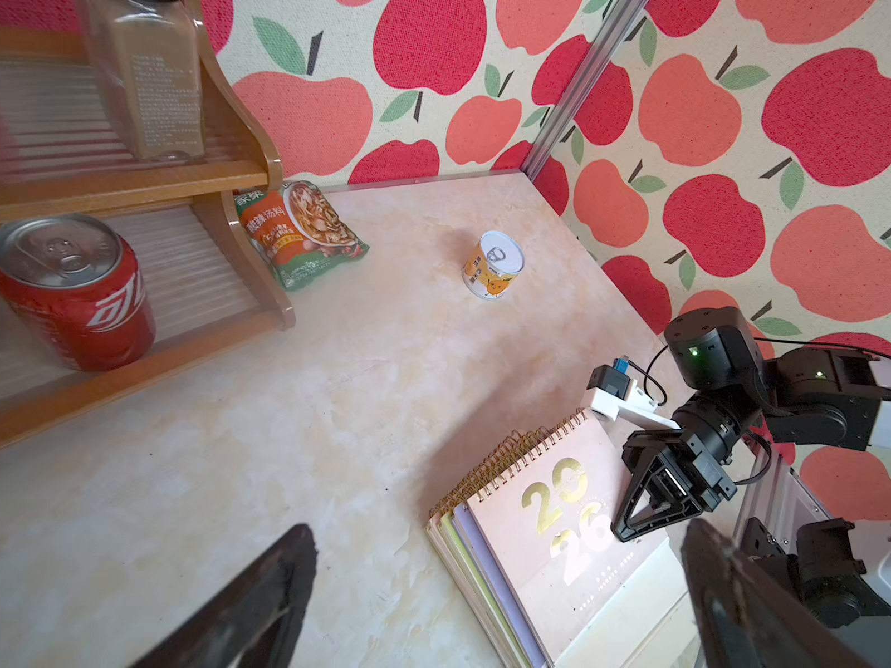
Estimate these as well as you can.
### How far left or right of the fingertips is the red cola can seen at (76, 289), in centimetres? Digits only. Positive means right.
-24.9

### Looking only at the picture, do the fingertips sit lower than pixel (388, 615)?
no

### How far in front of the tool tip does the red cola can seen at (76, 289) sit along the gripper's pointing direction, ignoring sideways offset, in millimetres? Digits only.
147

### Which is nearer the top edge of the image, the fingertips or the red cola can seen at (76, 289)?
the red cola can seen at (76, 289)

